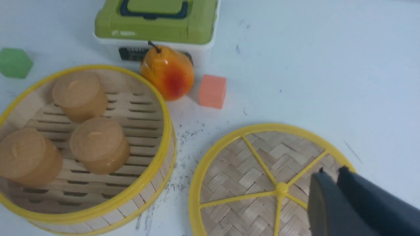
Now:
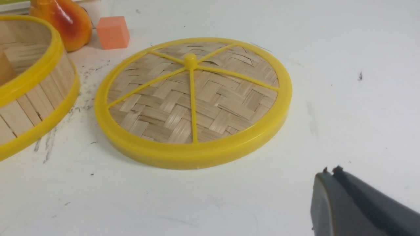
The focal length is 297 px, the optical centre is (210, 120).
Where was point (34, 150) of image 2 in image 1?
[136, 228]
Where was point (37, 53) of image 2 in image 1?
[145, 116]
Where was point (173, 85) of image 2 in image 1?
[260, 208]
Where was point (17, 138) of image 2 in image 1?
[125, 218]
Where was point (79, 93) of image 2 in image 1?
[175, 165]
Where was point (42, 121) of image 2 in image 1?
[145, 203]
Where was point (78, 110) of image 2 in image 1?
[173, 189]
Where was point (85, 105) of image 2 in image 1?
[179, 183]
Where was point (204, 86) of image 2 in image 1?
[289, 221]
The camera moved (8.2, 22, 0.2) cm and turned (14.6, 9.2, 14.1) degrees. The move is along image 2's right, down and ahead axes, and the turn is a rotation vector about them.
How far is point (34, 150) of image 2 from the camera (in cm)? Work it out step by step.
In image 1: (136, 228)
Lens distortion: small
Without the rotation = (136, 228) rotated by (-14.6, -9.2, -14.1) degrees = (113, 359)
Disparity in y = 359 − 150 = 209 px
Pixels from centre = 359 − 120 = 239 px
Depth = (focal length × move down − pixels from centre × move ahead) ÷ disparity = (297 × 22 − 239 × 0.2) ÷ 209 = (6534 − 47.8) ÷ 209 = 6486.2 ÷ 209 = 31.0 cm
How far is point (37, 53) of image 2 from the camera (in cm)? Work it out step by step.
In image 1: (145, 116)
Lens distortion: small
Without the rotation = (145, 116) rotated by (-14.6, -9.2, -14.1) degrees = (100, 218)
Disparity in y = 218 − 53 = 165 px
Pixels from centre = 218 − 120 = 98 px
Depth = (focal length × move down − pixels from centre × move ahead) ÷ disparity = (297 × 22 − 98 × 0.2) ÷ 165 = (6534 − 19.6) ÷ 165 = 6514.4 ÷ 165 = 39.5 cm
